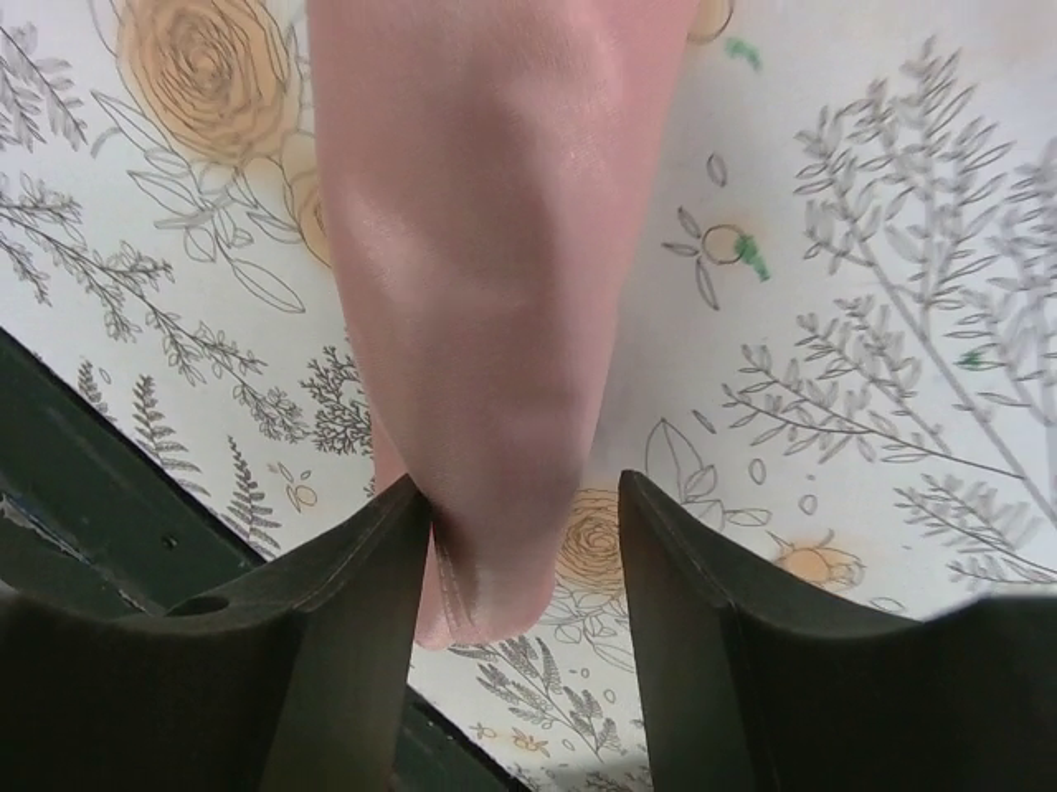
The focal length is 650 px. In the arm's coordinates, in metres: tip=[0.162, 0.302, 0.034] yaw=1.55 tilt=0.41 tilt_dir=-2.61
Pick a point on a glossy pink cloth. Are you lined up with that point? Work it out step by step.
Glossy pink cloth: at (489, 131)
Spot straight below the gripper: (523, 486)
Error right in the picture ≈ 0.000 m
Error up in the picture ≈ 0.078 m
Picture right, in the arm's axes = (cos(yaw), sin(yaw)) = (cos(1.55), sin(1.55)) = (0.021, 1.000)
Picture up, in the arm's axes = (-sin(yaw), cos(yaw)) = (-1.000, 0.021)
Move = error right × picture right + error up × picture up = 0.000 × (0.021, 1.000) + 0.078 × (-1.000, 0.021) = (-0.078, 0.002) m
Target = tip + move = (0.162, 0.302) + (-0.078, 0.002) = (0.084, 0.304) m
Length of the move = √((-0.078)² + 0.002²) = 0.078 m
Lined up (within 0.02 m)? 0.078 ≥ 0.02, so no
